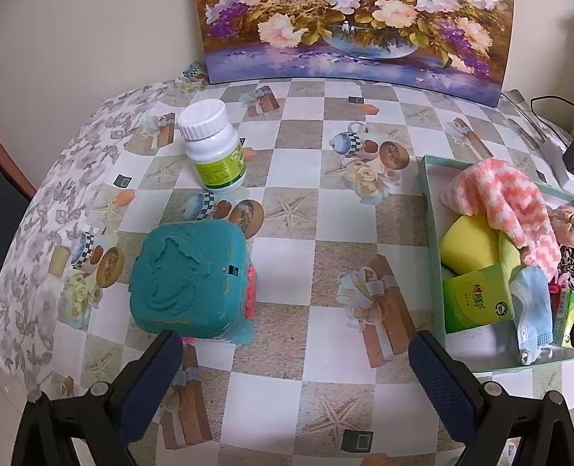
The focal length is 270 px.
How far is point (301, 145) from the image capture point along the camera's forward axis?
1.103ft

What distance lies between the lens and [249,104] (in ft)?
1.330

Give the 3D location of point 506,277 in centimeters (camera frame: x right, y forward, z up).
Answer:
(17.4, 15.6, -3.1)

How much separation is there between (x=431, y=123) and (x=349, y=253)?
26.7 centimetres

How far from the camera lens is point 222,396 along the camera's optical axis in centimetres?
19.0

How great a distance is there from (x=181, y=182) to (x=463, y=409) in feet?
1.160

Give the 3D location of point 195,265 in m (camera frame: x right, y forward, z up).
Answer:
(-0.057, 0.160, -0.020)

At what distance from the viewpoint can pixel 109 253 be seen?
0.903 feet

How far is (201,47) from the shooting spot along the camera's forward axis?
469mm

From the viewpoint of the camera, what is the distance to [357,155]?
0.316 metres

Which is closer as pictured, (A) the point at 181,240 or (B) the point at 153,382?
(B) the point at 153,382

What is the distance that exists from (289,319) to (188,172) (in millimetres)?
234

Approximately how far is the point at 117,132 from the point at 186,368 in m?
0.480

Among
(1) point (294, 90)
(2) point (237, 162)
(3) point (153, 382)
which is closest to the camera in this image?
(3) point (153, 382)

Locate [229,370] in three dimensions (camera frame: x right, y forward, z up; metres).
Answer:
(-0.051, 0.203, -0.117)

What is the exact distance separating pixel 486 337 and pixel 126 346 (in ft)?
1.176

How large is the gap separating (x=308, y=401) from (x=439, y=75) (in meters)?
0.548

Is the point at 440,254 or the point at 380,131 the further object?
the point at 380,131

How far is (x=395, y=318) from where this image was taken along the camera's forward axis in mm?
213

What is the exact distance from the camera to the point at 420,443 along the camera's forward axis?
0.148 m

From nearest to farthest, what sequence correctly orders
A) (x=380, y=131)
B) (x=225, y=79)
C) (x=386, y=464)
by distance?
(x=386, y=464) → (x=380, y=131) → (x=225, y=79)

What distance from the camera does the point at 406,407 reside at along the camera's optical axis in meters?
0.170

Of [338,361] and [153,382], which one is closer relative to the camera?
[153,382]
